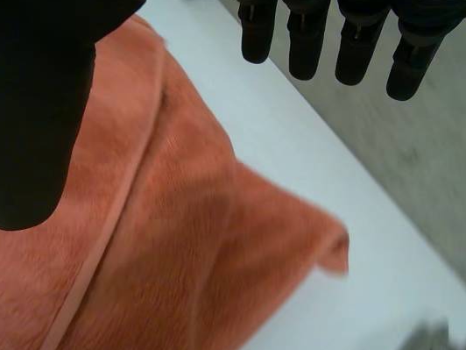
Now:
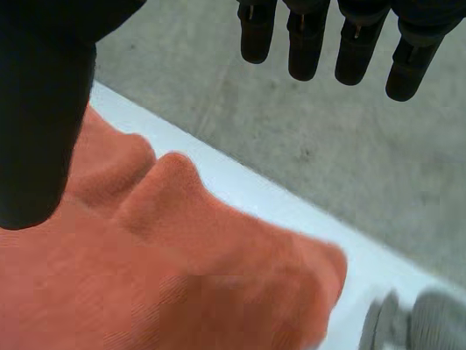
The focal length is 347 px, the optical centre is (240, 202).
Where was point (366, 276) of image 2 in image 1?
[425, 297]
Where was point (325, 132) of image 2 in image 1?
[442, 138]
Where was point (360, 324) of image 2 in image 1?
[401, 339]
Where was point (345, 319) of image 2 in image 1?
[388, 329]
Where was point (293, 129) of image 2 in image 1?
[408, 124]
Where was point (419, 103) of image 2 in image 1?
out of view
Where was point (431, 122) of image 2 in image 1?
out of view
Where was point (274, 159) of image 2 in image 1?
[377, 147]
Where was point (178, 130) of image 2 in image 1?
[292, 88]
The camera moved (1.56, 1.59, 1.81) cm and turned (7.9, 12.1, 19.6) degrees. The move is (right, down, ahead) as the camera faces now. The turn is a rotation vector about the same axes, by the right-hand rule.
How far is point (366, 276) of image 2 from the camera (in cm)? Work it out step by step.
Same point in image 1: (425, 297)
Lens distortion: small
Without the rotation = (425, 297) rotated by (-7.9, -12.1, -19.6) degrees = (372, 285)
Parallax in y = 285 − 276 = 9 px, too small to triangulate
Estimated depth ≈ 45.4 cm
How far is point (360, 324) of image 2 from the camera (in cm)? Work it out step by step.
Same point in image 1: (401, 339)
Lens distortion: small
Without the rotation = (401, 339) rotated by (-7.9, -12.1, -19.6) degrees = (368, 333)
Parallax in y = 333 − 324 = 9 px, too small to triangulate
Estimated depth ≈ 34.6 cm
